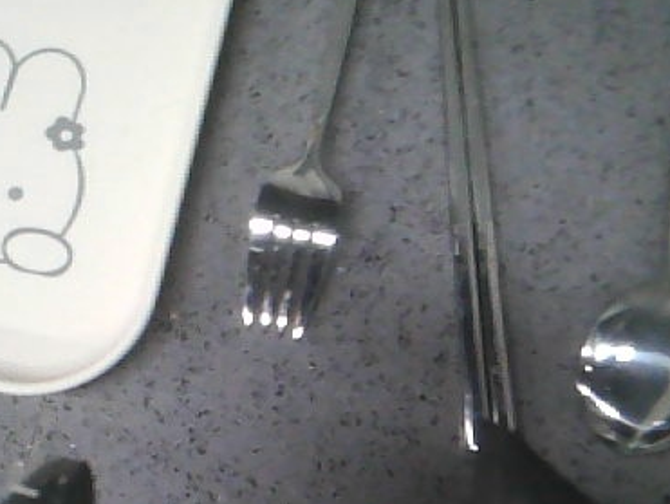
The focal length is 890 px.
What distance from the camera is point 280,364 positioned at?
0.827 ft

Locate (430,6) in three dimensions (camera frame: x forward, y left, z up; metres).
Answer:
(0.286, -0.030, 0.077)

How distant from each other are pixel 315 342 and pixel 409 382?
0.03m

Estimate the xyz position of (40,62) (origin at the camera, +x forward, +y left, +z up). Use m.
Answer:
(0.270, 0.090, 0.058)

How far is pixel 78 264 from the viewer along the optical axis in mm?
254

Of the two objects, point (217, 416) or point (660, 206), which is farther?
point (660, 206)

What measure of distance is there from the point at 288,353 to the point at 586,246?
93 mm

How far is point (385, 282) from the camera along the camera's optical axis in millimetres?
261

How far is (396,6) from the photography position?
285 mm

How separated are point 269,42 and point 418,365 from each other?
0.360ft

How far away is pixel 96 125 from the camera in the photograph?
266mm

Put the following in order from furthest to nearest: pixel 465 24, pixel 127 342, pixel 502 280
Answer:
pixel 465 24, pixel 502 280, pixel 127 342

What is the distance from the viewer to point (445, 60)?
0.28 metres

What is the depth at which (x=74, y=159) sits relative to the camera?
26.2 cm

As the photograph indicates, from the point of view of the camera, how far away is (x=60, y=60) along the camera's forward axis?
27.1 centimetres

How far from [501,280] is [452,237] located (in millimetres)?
19

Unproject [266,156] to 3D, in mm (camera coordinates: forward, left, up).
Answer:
(268, 21, 29)

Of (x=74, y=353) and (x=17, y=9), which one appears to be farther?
(x=17, y=9)

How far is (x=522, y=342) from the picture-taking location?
0.26 metres

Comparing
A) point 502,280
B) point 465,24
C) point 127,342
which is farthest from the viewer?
point 465,24

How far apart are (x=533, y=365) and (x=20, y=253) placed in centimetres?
15.1

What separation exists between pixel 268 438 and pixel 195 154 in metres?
0.09
